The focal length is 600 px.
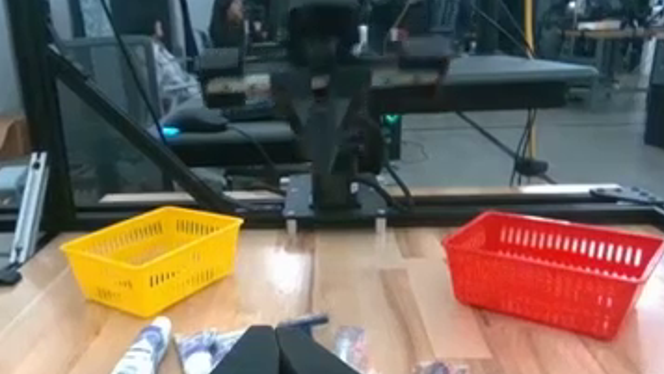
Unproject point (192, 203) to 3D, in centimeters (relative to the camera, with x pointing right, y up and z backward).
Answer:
(-18.7, -2.2, -78.9)

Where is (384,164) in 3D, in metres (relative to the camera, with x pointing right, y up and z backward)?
(0.064, 0.028, -0.821)

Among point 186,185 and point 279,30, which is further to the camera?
point 186,185

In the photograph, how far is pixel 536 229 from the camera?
0.605 m

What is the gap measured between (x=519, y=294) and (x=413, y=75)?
0.658ft

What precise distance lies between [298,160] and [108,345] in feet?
2.154

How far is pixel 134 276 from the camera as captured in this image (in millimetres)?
500

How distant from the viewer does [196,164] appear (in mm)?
1070

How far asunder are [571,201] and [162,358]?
580 mm

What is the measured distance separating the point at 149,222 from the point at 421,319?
0.996 feet

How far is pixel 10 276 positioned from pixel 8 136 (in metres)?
5.091

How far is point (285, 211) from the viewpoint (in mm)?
755

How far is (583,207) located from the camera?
784mm

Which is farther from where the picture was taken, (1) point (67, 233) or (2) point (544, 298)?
(1) point (67, 233)

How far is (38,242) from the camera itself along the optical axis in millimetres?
711

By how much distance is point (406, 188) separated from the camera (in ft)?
2.778

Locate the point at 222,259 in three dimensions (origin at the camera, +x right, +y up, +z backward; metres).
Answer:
(-0.110, -0.072, -0.588)

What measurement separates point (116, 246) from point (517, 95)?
777mm

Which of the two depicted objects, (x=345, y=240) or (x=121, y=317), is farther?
(x=345, y=240)

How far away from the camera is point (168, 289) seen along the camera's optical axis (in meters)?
0.529

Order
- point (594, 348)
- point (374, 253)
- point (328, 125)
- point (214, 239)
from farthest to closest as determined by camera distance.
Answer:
point (374, 253)
point (214, 239)
point (594, 348)
point (328, 125)

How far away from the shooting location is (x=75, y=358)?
0.448 metres

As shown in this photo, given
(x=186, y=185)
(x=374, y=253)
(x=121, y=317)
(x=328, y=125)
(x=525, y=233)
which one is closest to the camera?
(x=328, y=125)
